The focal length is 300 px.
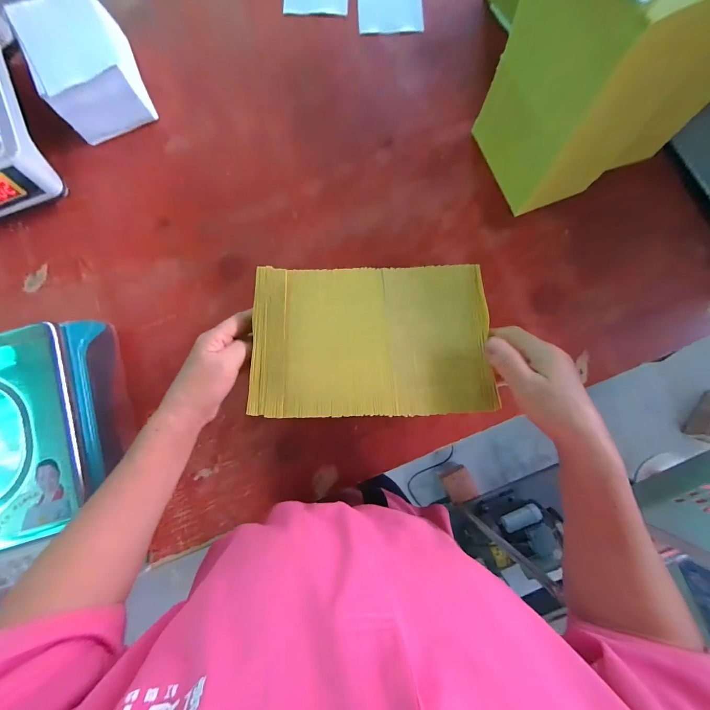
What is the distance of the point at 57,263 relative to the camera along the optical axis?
45.4cm

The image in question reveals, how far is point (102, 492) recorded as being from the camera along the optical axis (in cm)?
26.2

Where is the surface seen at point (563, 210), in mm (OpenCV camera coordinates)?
(316, -218, 456)

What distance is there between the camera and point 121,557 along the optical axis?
26.6cm

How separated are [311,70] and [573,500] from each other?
71.0 cm

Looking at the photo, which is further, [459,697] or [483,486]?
[483,486]

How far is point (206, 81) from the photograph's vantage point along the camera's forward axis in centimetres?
49.1

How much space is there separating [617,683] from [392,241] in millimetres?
488

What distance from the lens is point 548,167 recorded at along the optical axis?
37.7 cm

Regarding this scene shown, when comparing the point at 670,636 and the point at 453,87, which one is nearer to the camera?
the point at 670,636

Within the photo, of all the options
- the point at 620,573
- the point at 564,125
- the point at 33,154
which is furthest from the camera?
the point at 33,154

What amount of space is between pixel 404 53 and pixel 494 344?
54.0 cm

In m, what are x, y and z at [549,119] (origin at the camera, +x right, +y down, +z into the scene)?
(0.224, -0.271, 0.347)

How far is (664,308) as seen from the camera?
17.11 inches

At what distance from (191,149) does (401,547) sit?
619mm

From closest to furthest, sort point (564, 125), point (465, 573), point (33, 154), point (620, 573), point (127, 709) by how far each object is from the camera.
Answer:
point (127, 709)
point (465, 573)
point (620, 573)
point (564, 125)
point (33, 154)

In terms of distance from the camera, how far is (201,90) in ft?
1.607

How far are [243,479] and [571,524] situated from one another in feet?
1.267

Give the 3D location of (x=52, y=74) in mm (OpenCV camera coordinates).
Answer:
(-408, -378, 406)

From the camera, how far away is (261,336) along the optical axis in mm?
323

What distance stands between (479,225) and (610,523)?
396 millimetres

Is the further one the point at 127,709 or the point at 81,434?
the point at 81,434

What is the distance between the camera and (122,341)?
0.423 m
